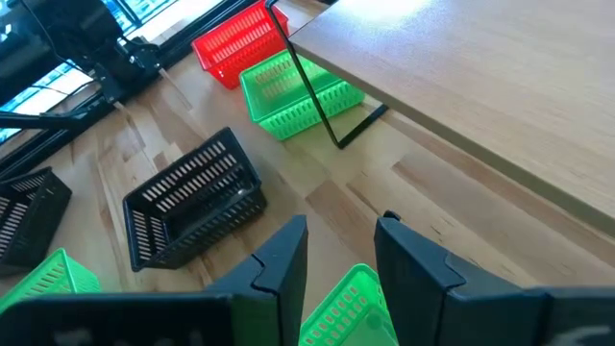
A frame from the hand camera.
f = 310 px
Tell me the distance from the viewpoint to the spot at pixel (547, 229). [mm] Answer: 260
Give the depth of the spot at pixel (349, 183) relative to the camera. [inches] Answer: 13.6
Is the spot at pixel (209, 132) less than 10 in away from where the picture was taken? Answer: No.
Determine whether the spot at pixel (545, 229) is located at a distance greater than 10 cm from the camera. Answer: Yes.
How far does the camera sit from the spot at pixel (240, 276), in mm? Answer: 63
